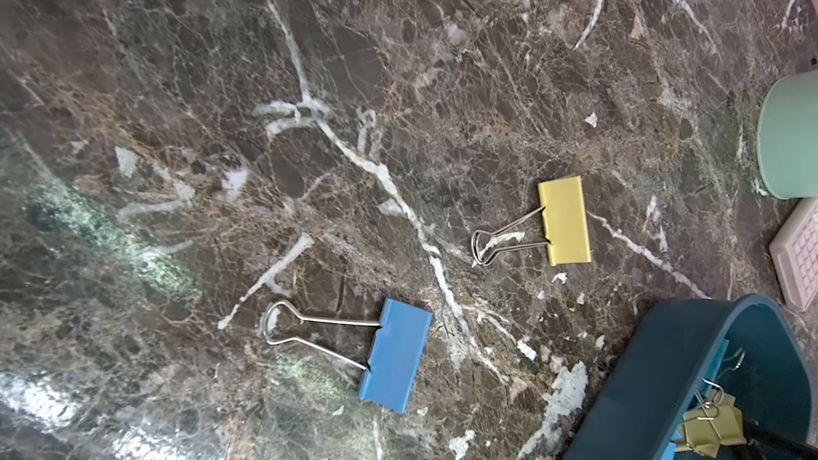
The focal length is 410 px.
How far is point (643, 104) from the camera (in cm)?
29.9
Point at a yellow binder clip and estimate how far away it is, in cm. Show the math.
Position in the image: (561, 195)
Opposite edges: (473, 232), (586, 218)
Span in the image = sqrt((586 - 473)^2 + (232 - 218)^2) = 114 px
True span ≈ 7.1 cm
Depth = focal length * true span / span in the image = 410 * 7.1 / 114 = 25.5 cm
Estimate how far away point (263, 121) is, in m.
0.187
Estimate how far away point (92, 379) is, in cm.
16.6
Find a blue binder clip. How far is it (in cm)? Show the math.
Position in the image: (398, 345)
Opposite edges: (264, 314), (419, 363)
Span in the image = sqrt((419 - 264)^2 + (363 - 314)^2) = 163 px
True span ≈ 7.8 cm
Depth = focal length * true span / span in the image = 410 * 7.8 / 163 = 19.6 cm
